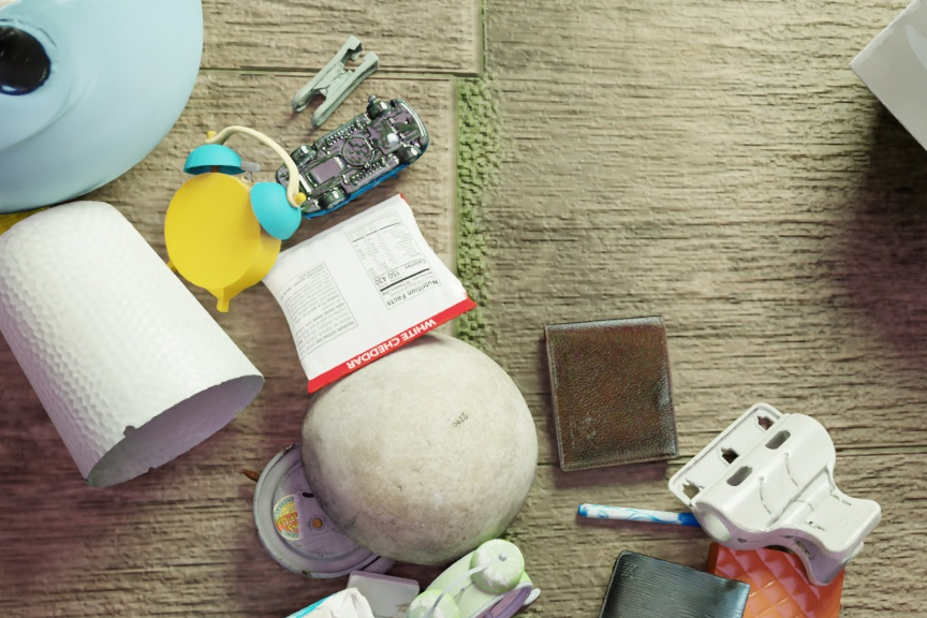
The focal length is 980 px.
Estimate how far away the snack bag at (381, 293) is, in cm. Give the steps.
Opposite edges: (298, 357), (455, 275)
Real size ≈ 13.2 cm
Size in pixels = √((455 - 298)² + (357 - 275)²) = 177 px
Depth = focal length × real size / size in pixels = 980 × 13.2 / 177 = 73.1 cm
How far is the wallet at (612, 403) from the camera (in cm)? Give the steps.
Opposite edges: (603, 320), (620, 465)
Real size ≈ 11.8 cm
Size in pixels = √((620 - 603)² + (465 - 320)²) = 146 px
Depth = focal length × real size / size in pixels = 980 × 11.8 / 146 = 79.2 cm
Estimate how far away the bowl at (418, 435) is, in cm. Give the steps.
Opposite edges: (322, 508), (526, 402)
Real size ≈ 16.6 cm
Size in pixels = √((526 - 322)² + (508 - 402)²) = 230 px
Depth = focal length × real size / size in pixels = 980 × 16.6 / 230 = 70.7 cm
